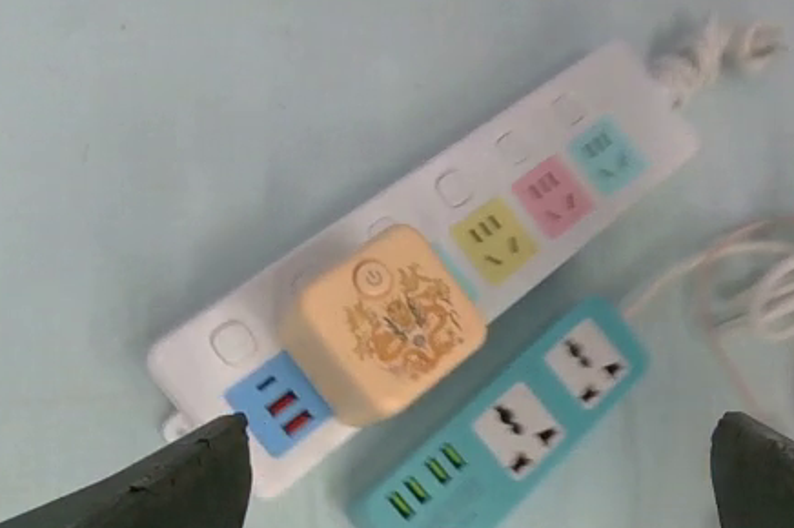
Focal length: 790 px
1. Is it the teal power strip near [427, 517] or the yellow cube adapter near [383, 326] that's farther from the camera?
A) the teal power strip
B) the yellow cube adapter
A) the teal power strip
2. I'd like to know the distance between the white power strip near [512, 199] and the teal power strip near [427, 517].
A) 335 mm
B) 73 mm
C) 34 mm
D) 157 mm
D) 157 mm
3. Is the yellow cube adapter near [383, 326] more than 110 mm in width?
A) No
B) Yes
A) No
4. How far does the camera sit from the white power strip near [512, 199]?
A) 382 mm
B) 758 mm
A) 382 mm
